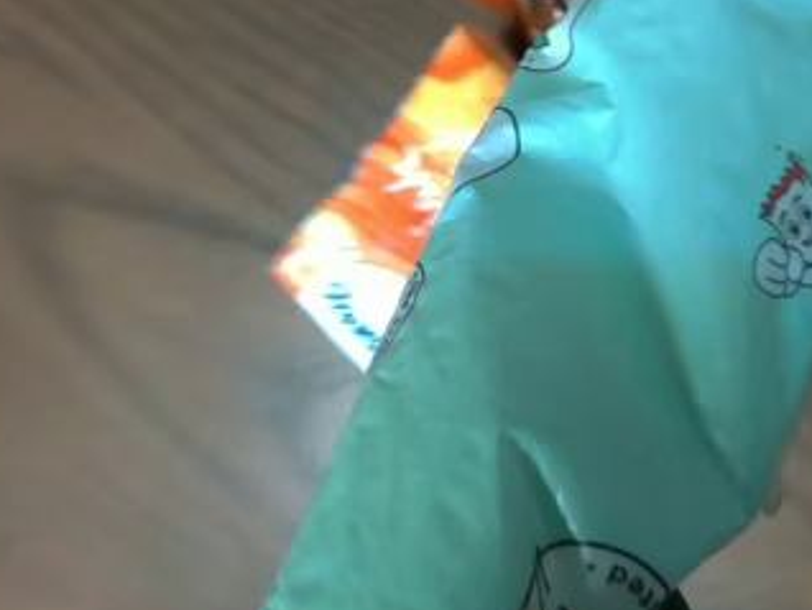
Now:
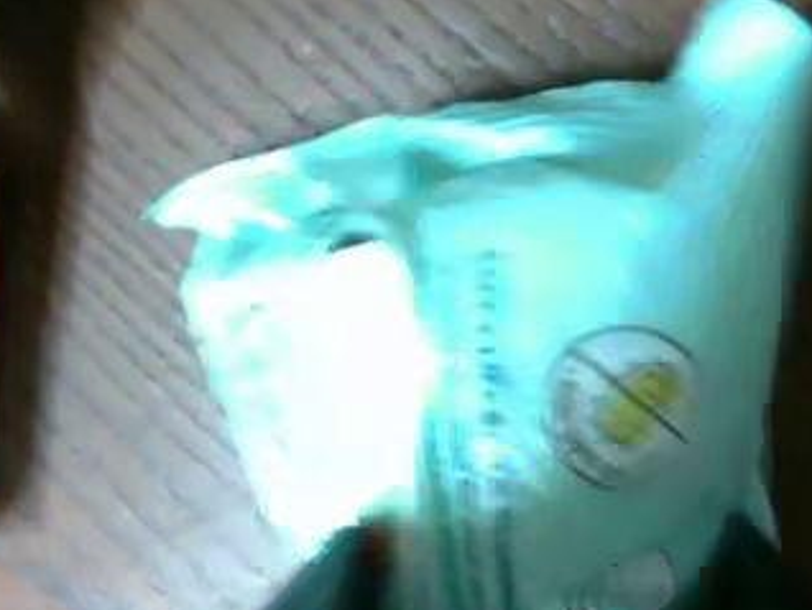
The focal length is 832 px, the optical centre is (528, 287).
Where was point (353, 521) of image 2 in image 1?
moved
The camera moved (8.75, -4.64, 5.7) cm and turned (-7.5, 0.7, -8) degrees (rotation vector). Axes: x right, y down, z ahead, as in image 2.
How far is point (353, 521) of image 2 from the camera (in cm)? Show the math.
Same point in image 1: it moved, so can't triangulate
Estimated depth ≈ 8.4 cm
